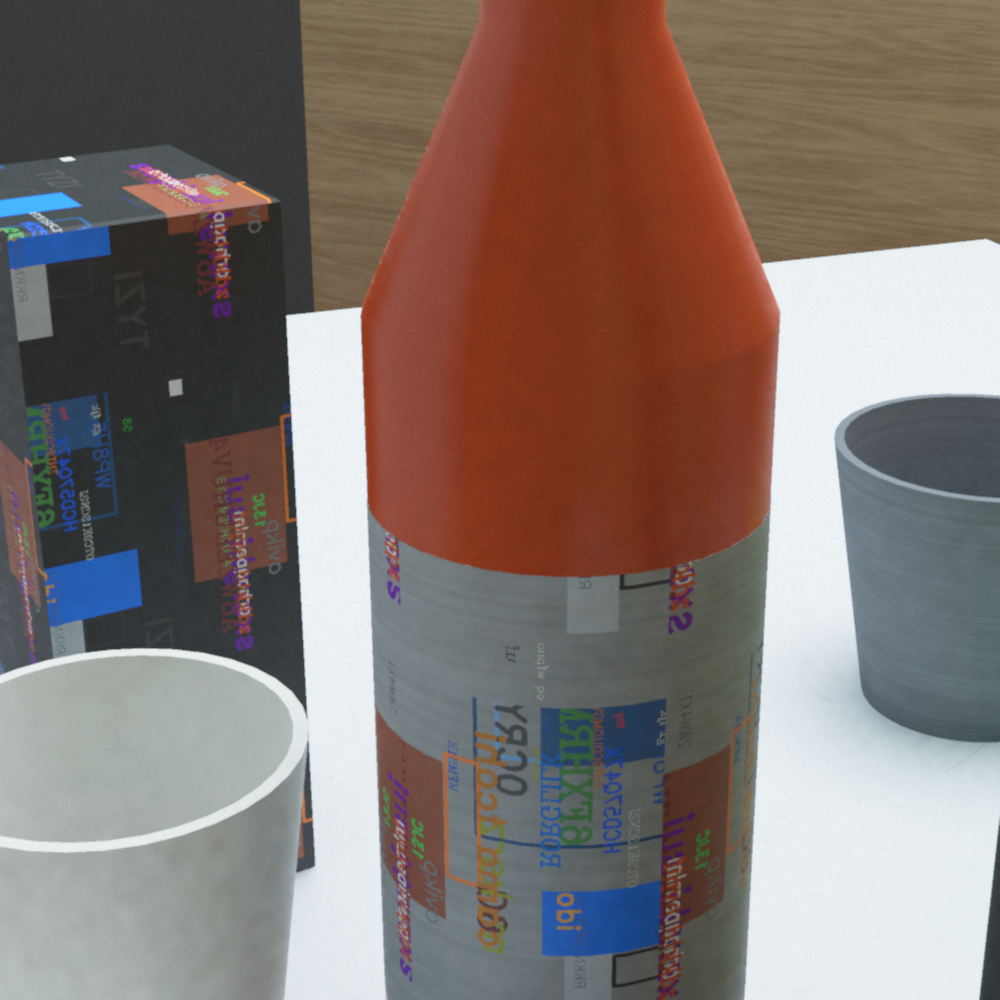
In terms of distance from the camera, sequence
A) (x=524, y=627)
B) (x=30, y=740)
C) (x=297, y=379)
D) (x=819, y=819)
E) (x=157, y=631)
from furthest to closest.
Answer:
(x=297, y=379)
(x=819, y=819)
(x=157, y=631)
(x=30, y=740)
(x=524, y=627)

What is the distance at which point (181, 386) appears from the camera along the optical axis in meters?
0.440

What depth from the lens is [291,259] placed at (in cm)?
173.4

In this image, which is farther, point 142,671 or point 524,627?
point 142,671

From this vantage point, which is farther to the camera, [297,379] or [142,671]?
[297,379]

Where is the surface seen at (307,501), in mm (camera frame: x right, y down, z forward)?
(-76, 1, 743)

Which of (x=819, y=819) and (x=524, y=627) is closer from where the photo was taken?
(x=524, y=627)

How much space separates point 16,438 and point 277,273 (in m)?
0.071

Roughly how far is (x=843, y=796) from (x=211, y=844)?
0.241 meters

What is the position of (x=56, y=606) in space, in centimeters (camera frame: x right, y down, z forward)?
(-10.4, 2.5, 44.3)

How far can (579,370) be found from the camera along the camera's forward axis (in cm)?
30.8

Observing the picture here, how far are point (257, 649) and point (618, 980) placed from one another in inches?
6.11

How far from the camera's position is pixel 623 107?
310 millimetres

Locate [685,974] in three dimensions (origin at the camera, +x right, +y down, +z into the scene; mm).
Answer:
(36, 91, 362)

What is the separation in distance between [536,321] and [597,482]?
0.029 m

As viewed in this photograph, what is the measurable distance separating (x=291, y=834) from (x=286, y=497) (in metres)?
0.110

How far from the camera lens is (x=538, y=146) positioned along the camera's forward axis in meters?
0.309

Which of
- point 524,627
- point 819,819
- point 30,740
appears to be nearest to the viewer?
point 524,627

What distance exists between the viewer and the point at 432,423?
12.62 inches

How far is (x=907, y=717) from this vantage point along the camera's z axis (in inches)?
22.57

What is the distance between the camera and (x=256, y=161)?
1.689 meters

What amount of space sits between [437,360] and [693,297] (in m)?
0.044

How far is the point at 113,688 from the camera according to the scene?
1.366 feet
